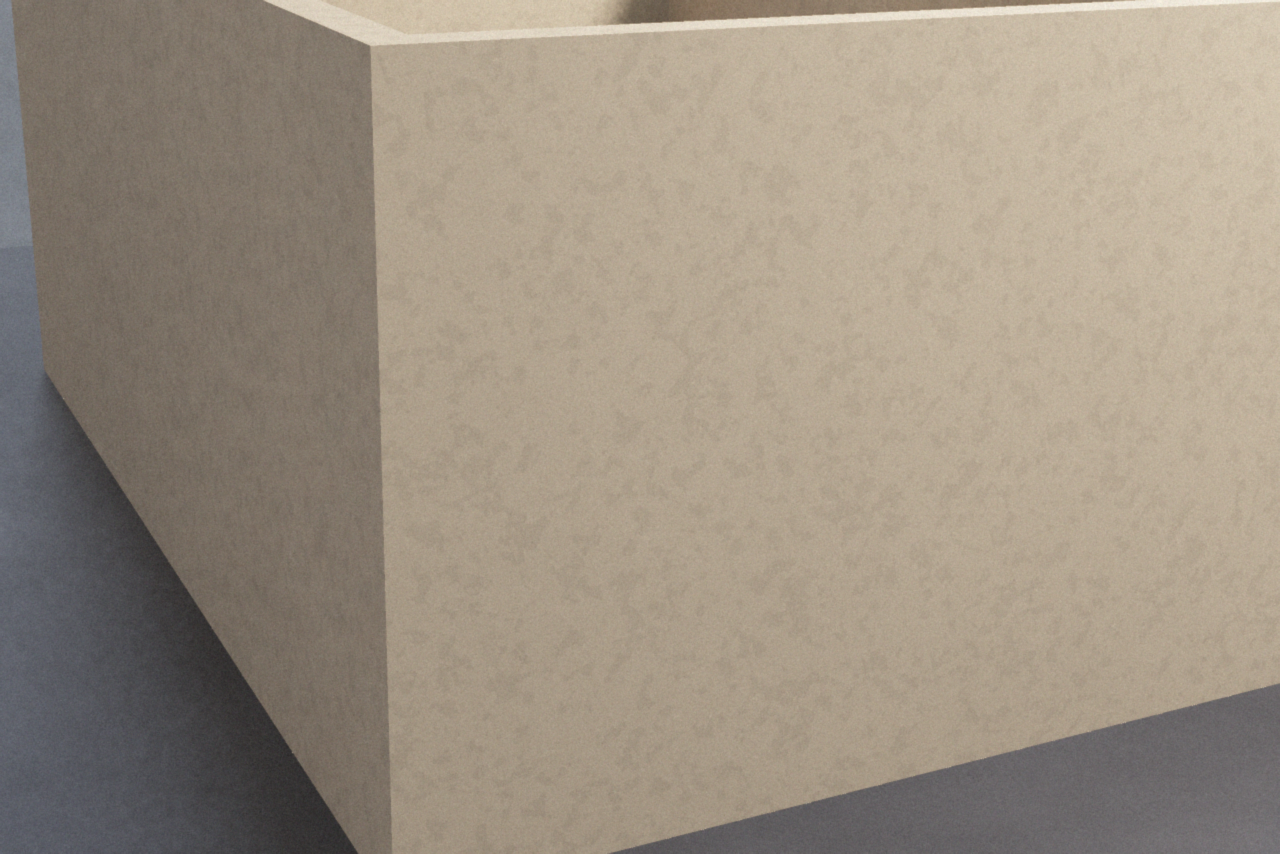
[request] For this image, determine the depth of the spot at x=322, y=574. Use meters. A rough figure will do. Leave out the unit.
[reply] 0.39
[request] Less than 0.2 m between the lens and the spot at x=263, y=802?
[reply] no
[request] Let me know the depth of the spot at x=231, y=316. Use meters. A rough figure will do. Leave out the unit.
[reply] 0.43
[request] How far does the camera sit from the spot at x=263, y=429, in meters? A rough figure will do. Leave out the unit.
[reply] 0.42
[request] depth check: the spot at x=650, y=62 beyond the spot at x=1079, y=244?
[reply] no
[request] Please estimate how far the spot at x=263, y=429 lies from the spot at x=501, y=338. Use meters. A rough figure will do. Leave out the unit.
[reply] 0.09
